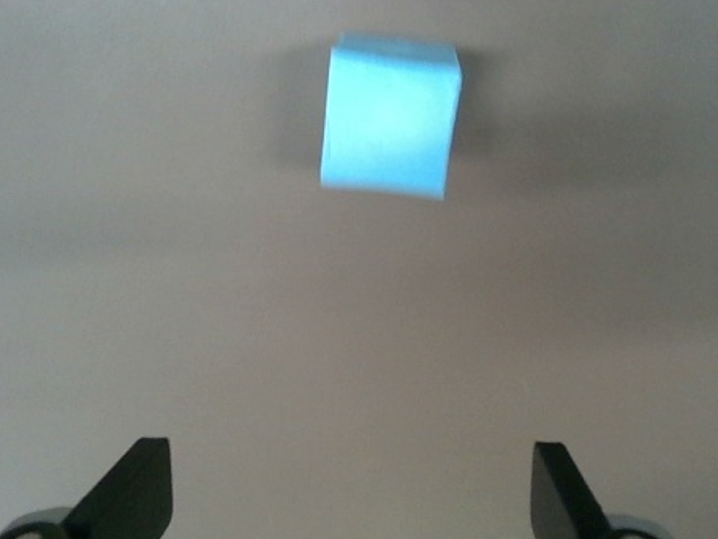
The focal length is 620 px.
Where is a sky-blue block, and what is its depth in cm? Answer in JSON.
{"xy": [394, 87], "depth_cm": 27.2}
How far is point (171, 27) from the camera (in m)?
0.315
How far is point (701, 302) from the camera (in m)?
0.382
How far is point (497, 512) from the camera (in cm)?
46.4
